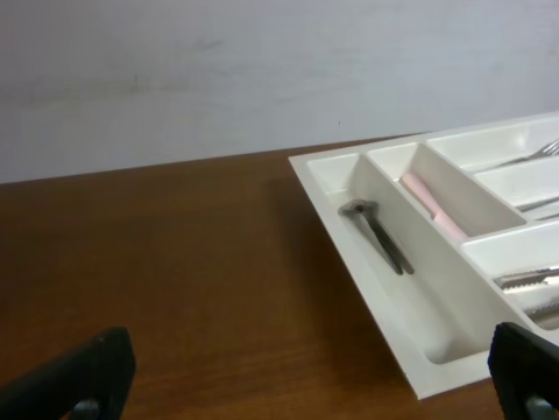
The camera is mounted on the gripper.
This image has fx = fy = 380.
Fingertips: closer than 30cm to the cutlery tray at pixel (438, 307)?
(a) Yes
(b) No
(a)
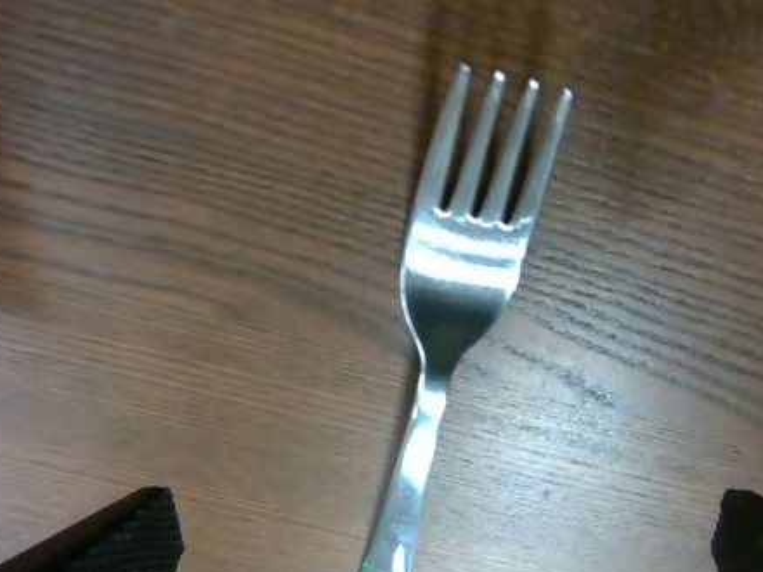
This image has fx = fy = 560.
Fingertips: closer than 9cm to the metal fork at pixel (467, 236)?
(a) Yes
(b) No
(a)
